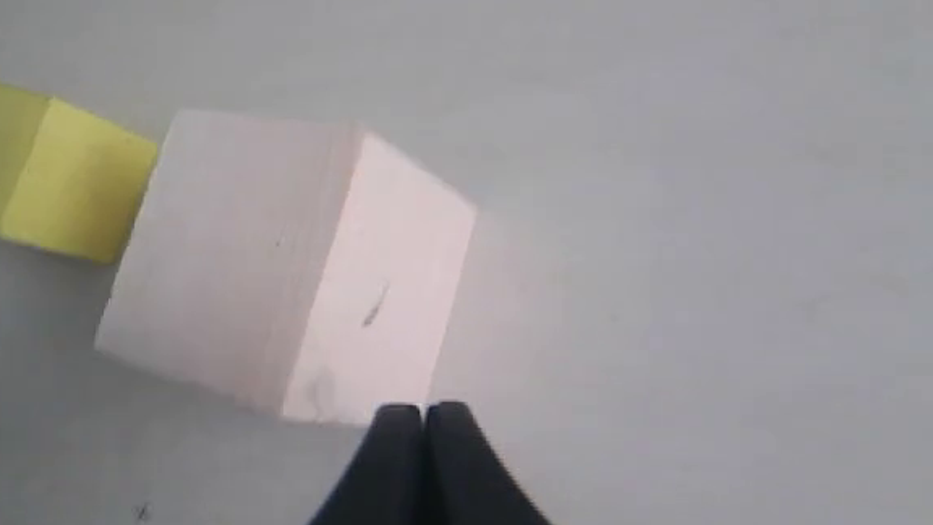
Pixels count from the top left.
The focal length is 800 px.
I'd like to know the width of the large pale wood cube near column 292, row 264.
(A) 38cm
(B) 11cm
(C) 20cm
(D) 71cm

B

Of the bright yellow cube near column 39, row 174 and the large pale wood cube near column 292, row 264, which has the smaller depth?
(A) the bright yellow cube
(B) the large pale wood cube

B

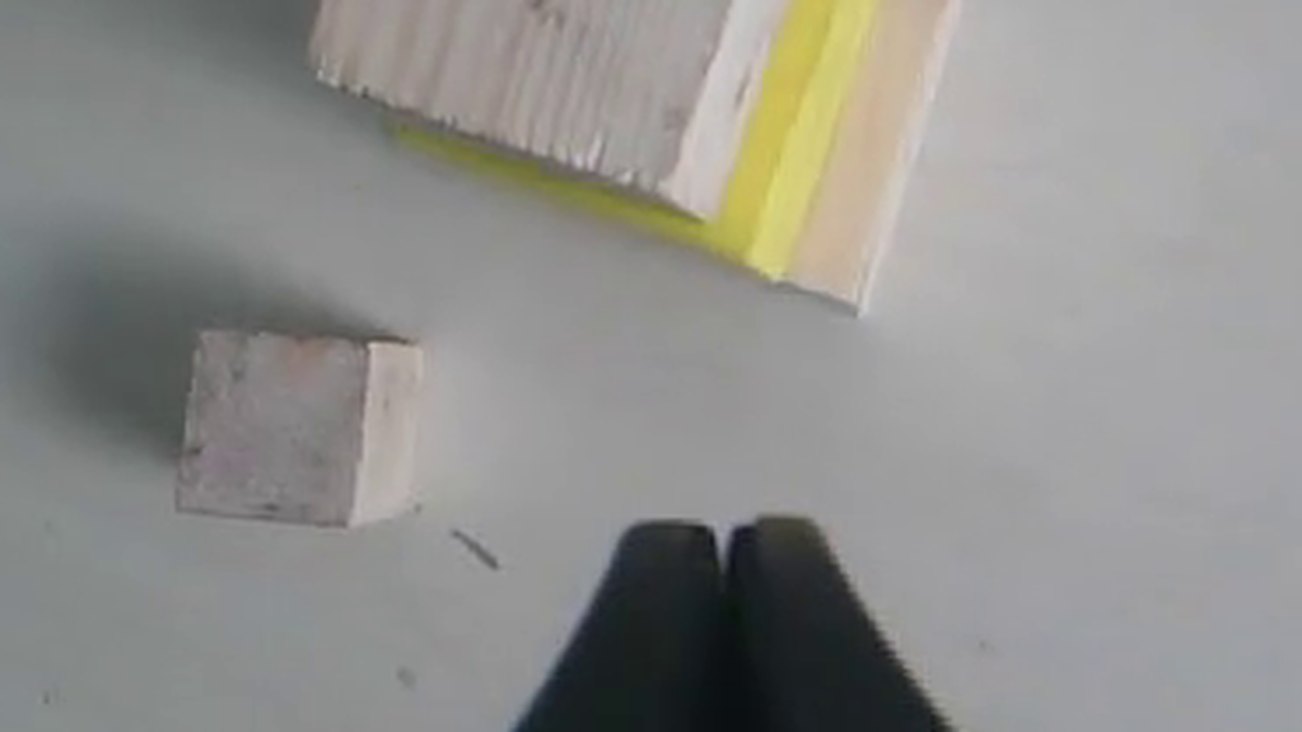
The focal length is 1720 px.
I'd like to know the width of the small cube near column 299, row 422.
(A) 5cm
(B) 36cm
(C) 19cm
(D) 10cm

A

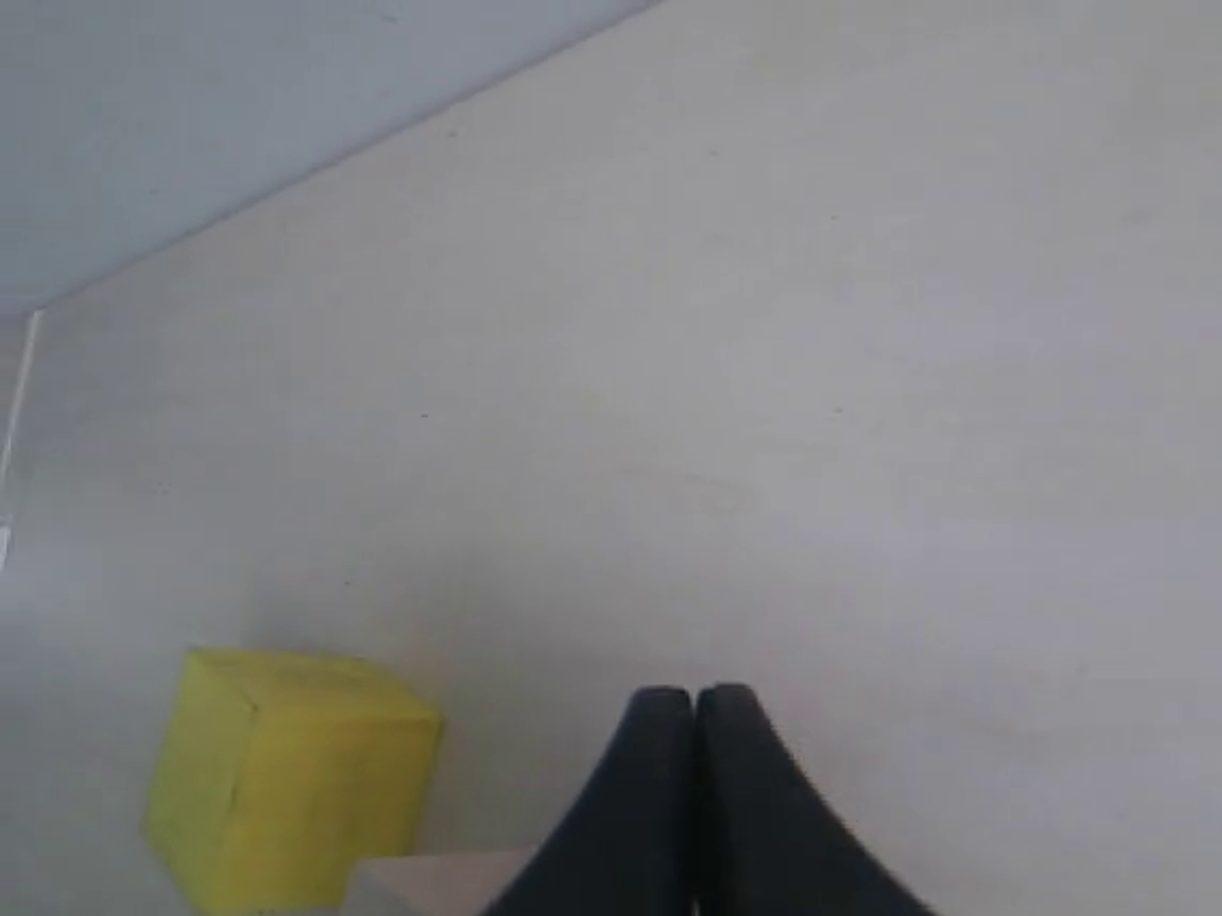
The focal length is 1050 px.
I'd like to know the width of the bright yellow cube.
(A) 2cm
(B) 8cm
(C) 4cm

B

